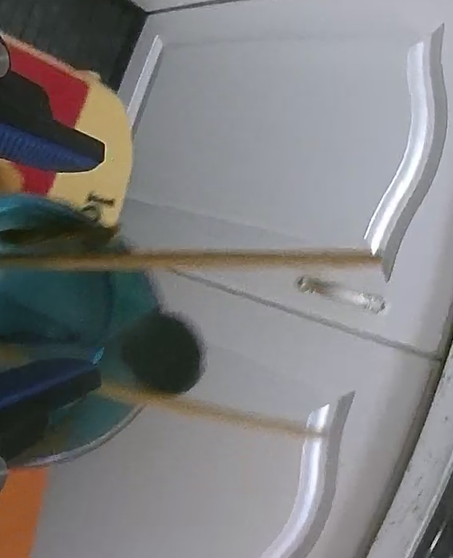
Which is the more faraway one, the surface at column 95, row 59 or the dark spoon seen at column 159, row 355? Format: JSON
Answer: {"value": "surface at column 95, row 59"}
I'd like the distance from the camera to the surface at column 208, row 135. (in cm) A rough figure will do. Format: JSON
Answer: {"value_cm": 70}
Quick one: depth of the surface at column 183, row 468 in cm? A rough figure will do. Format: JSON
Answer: {"value_cm": 63}
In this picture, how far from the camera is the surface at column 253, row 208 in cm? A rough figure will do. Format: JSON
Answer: {"value_cm": 64}
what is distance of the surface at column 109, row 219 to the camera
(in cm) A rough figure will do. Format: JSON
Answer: {"value_cm": 37}
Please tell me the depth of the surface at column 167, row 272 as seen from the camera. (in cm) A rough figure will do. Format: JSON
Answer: {"value_cm": 71}
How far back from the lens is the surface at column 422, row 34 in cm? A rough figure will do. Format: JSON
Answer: {"value_cm": 53}
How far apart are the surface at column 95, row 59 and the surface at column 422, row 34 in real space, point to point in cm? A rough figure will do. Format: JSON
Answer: {"value_cm": 59}
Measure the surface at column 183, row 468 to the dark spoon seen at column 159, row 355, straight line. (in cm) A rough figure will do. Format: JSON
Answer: {"value_cm": 47}
